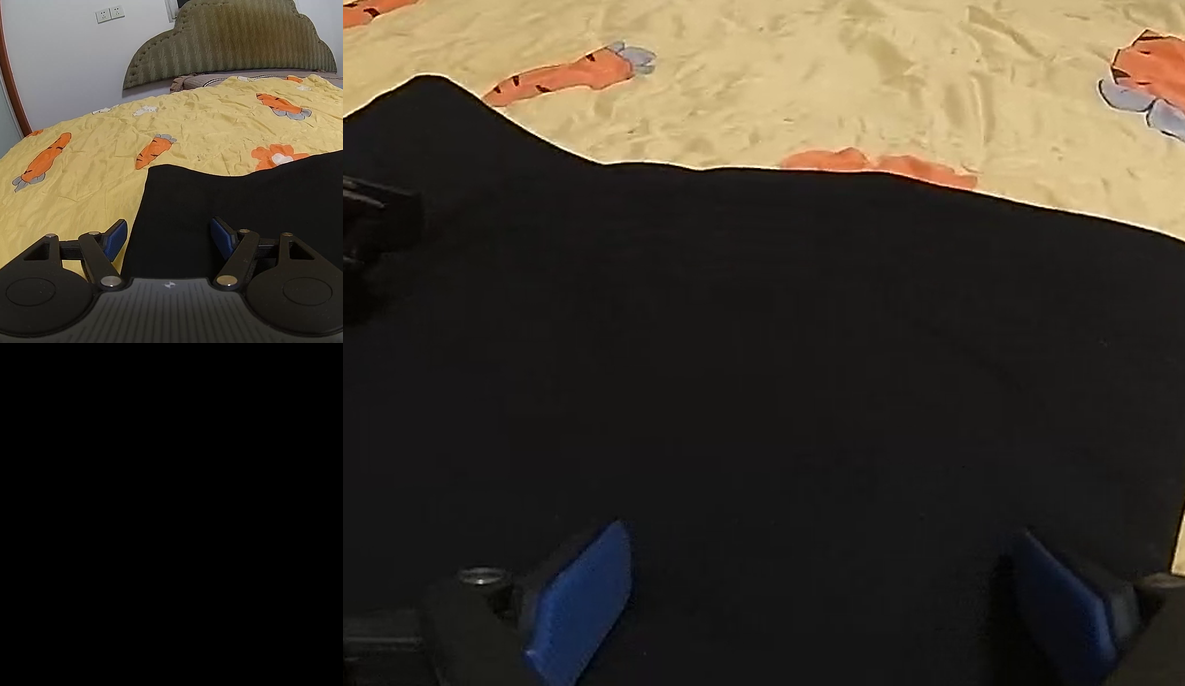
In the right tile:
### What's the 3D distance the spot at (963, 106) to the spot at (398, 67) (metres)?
Roughly 0.320 m

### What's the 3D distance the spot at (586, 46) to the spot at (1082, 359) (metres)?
Roughly 0.373 m

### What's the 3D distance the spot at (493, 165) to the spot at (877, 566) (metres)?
Roughly 0.210 m

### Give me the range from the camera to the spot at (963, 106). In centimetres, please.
Roughly 39.5 cm

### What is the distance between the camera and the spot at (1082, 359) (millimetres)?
Roughly 198 mm

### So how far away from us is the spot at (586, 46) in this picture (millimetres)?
Roughly 471 mm

